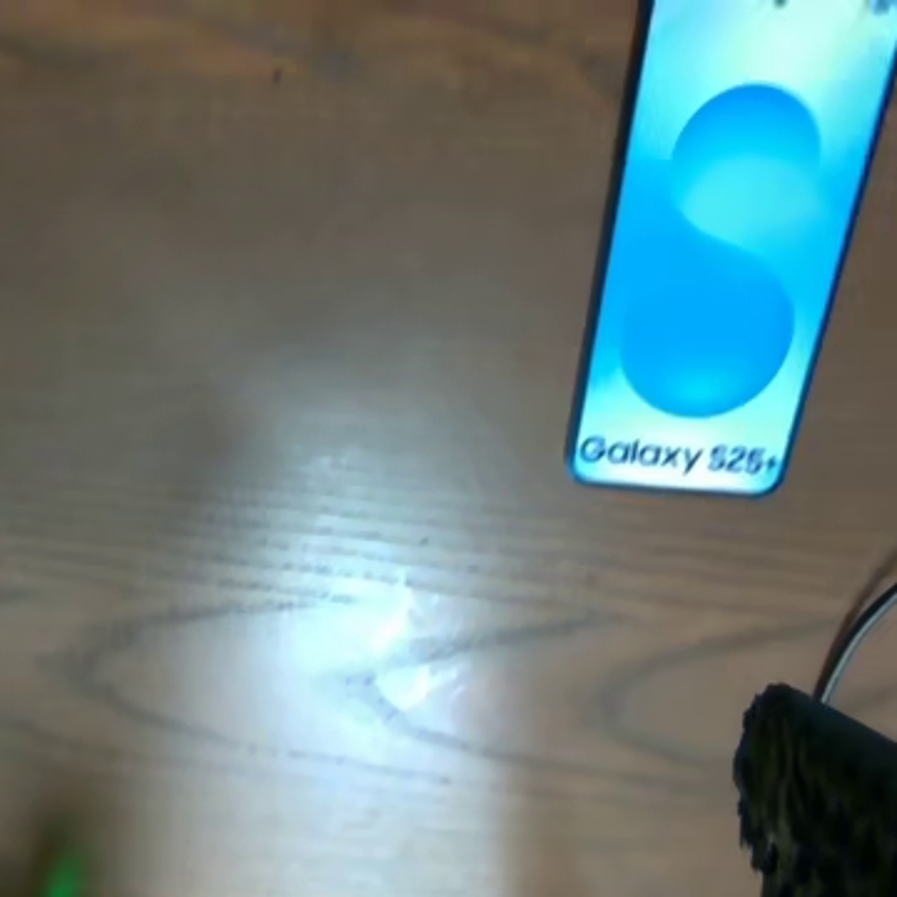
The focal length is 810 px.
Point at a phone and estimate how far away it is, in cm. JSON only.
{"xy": [758, 73], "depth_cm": 23.3}
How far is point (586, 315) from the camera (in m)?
0.267
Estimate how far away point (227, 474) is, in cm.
28.8
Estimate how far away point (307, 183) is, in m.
0.252
